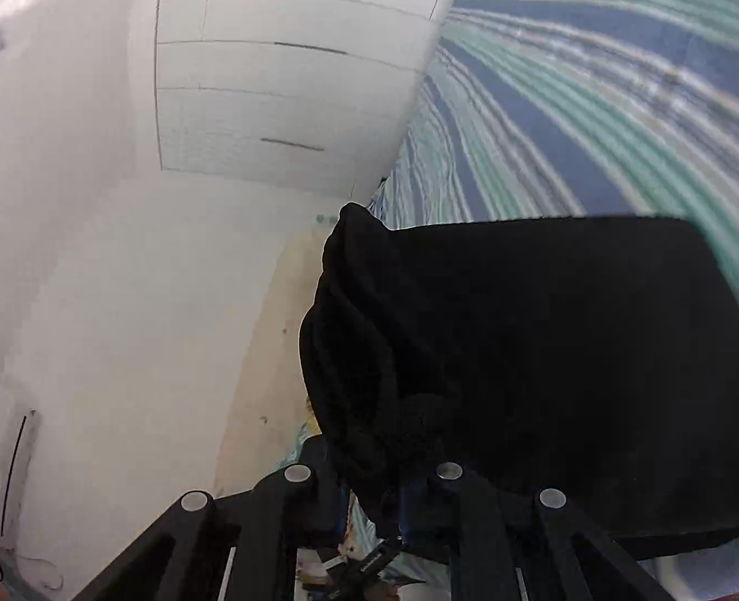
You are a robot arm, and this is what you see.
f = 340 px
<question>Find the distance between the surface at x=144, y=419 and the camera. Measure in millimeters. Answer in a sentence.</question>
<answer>The z-distance from the camera to the surface at x=144, y=419 is 1115 mm.</answer>
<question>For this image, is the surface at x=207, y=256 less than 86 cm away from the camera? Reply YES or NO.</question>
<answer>NO</answer>
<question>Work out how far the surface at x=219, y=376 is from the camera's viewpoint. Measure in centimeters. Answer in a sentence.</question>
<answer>From the lens, the surface at x=219, y=376 is about 135.8 cm away.</answer>
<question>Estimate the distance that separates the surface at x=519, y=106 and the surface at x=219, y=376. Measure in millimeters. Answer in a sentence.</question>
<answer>The actual distance between the surface at x=519, y=106 and the surface at x=219, y=376 is close to 1437 mm.</answer>
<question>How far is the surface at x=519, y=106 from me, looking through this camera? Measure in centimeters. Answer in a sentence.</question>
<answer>The range from the camera to the surface at x=519, y=106 is 46.0 cm.</answer>
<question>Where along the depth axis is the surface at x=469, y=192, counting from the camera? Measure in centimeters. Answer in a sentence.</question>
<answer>The distance between the lens and the surface at x=469, y=192 is 63.6 cm.</answer>
